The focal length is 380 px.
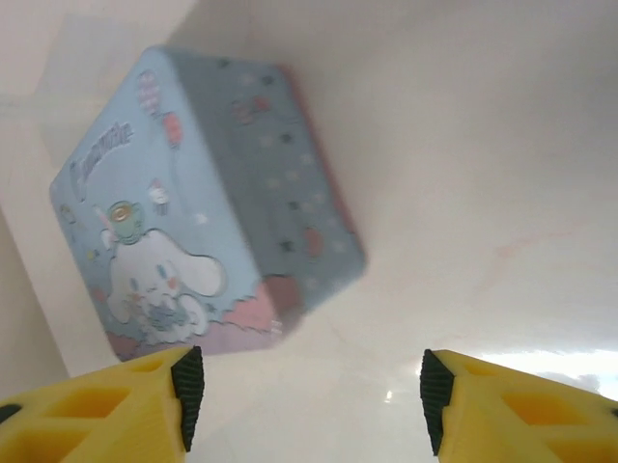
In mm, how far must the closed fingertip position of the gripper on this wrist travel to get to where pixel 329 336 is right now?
141

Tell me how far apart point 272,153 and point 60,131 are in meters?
0.339

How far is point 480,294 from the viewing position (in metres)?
0.168

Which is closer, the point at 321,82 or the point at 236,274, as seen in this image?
the point at 236,274

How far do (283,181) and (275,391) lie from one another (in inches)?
7.11

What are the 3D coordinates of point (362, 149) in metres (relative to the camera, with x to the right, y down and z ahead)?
(0.027, -0.040, 0.185)

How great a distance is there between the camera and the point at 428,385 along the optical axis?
90 mm

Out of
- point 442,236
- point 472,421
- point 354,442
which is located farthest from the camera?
point 354,442

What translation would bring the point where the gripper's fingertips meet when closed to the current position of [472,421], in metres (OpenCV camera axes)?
(0.028, 0.000, -0.027)

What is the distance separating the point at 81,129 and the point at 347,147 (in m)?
0.299

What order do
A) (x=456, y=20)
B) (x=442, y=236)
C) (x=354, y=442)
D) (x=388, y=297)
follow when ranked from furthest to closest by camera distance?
(x=354, y=442) > (x=388, y=297) > (x=442, y=236) > (x=456, y=20)

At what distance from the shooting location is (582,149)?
13.2 centimetres

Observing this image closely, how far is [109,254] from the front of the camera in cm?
21.8

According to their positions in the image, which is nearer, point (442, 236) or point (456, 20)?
point (456, 20)

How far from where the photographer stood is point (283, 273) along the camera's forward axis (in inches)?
5.97

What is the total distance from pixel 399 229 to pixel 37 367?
0.729 meters

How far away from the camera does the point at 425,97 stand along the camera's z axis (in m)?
0.160

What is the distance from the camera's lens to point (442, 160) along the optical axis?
163mm

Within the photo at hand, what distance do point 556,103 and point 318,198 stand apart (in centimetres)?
10.1

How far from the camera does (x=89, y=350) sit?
0.524 meters

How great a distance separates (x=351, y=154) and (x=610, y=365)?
0.137m

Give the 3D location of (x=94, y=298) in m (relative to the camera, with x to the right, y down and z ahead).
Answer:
(-0.143, 0.045, 0.252)

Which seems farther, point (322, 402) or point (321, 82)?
point (322, 402)

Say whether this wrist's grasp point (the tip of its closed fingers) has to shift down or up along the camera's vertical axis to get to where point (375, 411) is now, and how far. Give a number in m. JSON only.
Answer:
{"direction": "down", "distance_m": 0.073}

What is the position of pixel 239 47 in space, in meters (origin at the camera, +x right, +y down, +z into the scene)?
(-0.038, -0.105, 0.215)

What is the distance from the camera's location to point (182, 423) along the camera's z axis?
0.269 feet

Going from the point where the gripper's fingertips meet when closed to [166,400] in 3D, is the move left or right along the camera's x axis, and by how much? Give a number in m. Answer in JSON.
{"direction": "left", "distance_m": 0.029}
